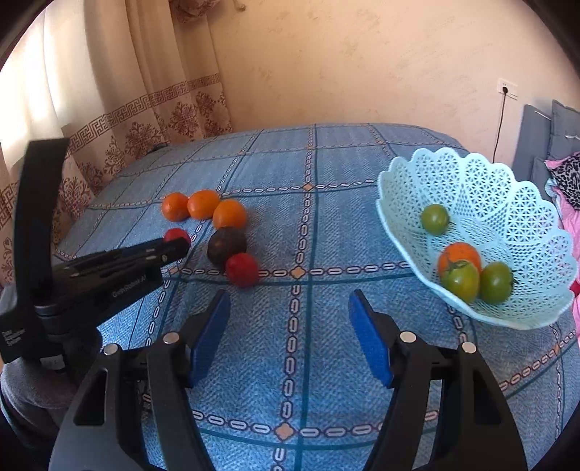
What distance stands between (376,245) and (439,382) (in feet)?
0.426

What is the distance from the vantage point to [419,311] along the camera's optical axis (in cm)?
14.0

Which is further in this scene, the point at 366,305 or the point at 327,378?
the point at 327,378

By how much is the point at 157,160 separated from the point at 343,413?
56.9cm

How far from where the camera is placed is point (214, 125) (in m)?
0.974

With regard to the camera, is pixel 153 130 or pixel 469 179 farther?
pixel 153 130

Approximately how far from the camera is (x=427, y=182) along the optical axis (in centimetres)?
20.3

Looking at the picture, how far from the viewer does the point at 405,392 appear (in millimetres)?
46

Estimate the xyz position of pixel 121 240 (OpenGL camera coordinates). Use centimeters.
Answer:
(-23.0, -0.4, -24.8)

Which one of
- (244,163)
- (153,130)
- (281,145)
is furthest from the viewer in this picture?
(153,130)

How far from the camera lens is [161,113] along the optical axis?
2.015 feet

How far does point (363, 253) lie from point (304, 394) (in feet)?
0.411

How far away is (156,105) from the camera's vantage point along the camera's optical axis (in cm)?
54.1

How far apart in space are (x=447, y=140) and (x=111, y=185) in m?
0.747

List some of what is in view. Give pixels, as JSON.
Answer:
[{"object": "pale blue lattice basket", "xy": [508, 203]}]

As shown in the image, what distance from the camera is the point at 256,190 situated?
28.4cm

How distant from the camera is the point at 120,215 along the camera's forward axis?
30.0 cm

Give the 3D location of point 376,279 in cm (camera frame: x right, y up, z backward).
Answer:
(7.2, -3.4, -16.8)
